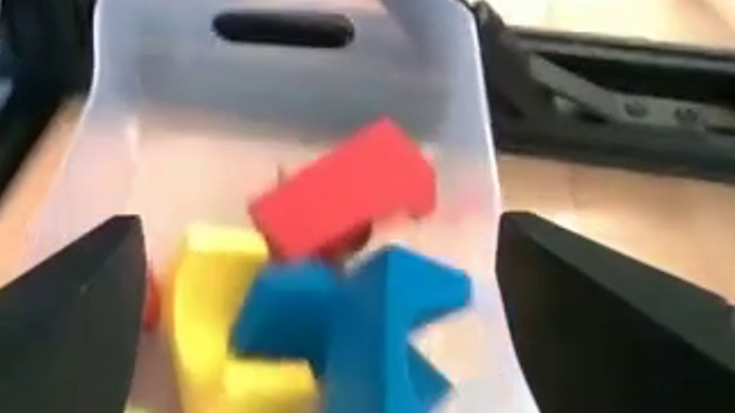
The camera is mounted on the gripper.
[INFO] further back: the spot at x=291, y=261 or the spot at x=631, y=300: the spot at x=291, y=261
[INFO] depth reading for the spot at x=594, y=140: 32.4 centimeters
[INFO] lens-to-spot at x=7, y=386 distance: 6.1 centimeters
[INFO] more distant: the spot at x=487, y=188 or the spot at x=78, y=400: the spot at x=487, y=188
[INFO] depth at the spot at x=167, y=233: 28.3 centimeters
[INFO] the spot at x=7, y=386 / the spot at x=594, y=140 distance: 29.4 centimeters
